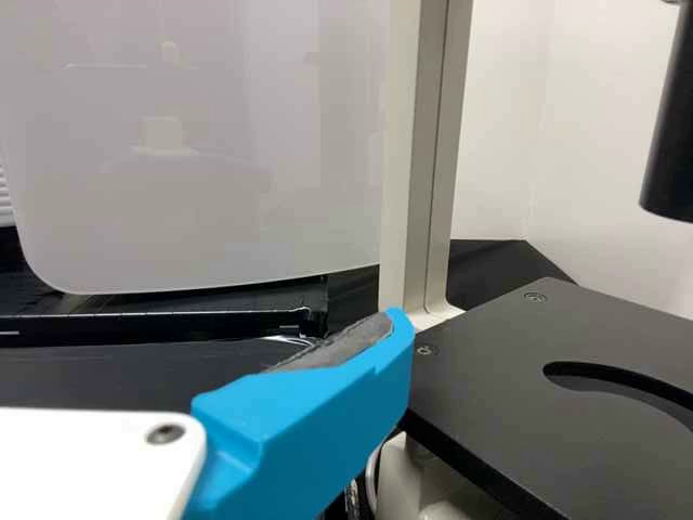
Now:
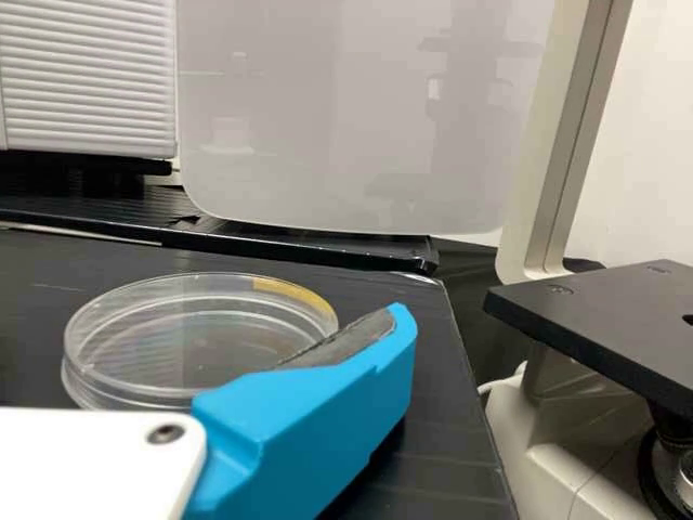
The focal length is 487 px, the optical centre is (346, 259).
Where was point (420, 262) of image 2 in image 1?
[307, 313]
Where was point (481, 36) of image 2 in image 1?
[336, 68]
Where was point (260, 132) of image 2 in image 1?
[110, 197]
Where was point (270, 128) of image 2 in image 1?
[120, 191]
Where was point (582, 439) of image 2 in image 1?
[473, 494]
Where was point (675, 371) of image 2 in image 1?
[519, 450]
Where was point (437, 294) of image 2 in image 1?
hidden
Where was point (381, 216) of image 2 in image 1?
[266, 263]
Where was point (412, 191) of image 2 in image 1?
[293, 234]
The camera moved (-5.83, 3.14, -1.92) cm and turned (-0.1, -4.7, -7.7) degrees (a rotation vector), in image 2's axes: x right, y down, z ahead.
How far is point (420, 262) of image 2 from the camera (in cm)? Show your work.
Same point in image 1: (307, 313)
Lens distortion: small
Corrected for the turn = (307, 313) rotated by (0.1, 4.7, 7.7) degrees = (340, 309)
Shift in x = 340 − 420 = -80 px
Pixels from centre = 340 − 346 = -6 px
Depth = (focal length × move right − pixels from centre × move ahead) / shift = (487 × (-5.83) − (-6) × (-1.92)) / (-80) = (-2839.21 − 11.52) / (-80) = -2850.73 / (-80) = 35.6 cm
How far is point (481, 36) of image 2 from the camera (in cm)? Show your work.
Same point in image 1: (336, 68)
Lens distortion: small
Corrected for the turn = (336, 68) rotated by (0.1, 4.7, 7.7) degrees = (402, 69)
Shift in x = 402 − 481 = -79 px
Pixels from centre = 402 − 346 = 56 px
Depth = (focal length × move right − pixels from centre × move ahead) / shift = (487 × (-5.83) − 56 × (-1.92)) / (-79) = (-2839.21 − (-107.52)) / (-79) = -2731.69 / (-79) = 34.6 cm
